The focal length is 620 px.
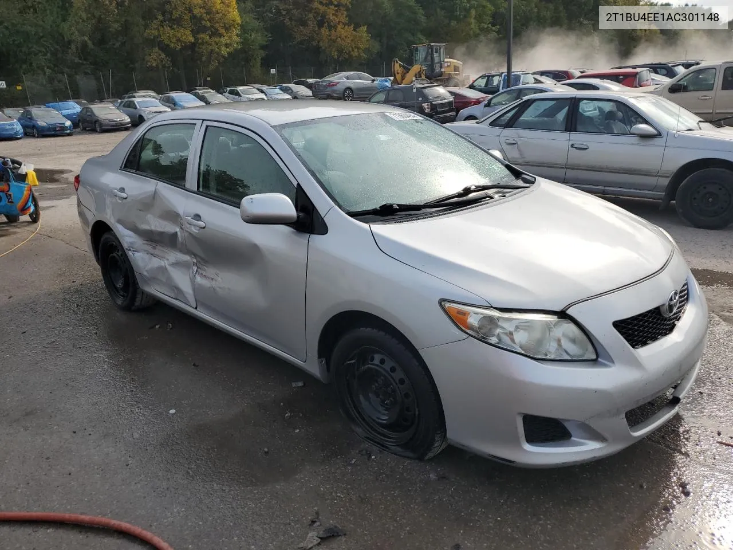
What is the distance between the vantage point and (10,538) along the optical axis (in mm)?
2684

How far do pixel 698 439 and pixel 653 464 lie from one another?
0.36 m

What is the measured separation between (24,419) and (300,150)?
2268mm

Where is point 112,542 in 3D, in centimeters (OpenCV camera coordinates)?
(-108, 113, 262)

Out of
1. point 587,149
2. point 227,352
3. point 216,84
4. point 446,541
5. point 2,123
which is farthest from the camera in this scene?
point 216,84

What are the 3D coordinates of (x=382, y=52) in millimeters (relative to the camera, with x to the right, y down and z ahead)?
(1503, -21232, 59094)

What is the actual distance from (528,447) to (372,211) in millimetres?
1357

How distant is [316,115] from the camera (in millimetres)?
3797

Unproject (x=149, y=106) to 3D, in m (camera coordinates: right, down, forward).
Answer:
(-10.57, -8.18, 30.12)

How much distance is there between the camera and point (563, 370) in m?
2.45

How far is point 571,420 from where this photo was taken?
2475mm

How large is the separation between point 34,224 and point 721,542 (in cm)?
895

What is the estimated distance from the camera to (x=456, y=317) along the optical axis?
2.56 meters

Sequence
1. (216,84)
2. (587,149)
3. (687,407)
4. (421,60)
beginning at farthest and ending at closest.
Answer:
(216,84) → (421,60) → (587,149) → (687,407)

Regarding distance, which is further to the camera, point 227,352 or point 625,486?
point 227,352

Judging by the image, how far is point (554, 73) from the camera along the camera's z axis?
88.4 feet

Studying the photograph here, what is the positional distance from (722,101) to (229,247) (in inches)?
476

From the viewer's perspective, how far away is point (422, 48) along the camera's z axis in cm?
3828

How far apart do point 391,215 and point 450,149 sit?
3.36 feet

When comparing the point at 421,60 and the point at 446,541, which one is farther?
the point at 421,60

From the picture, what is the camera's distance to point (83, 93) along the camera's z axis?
1735 inches

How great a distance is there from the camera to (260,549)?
253 centimetres
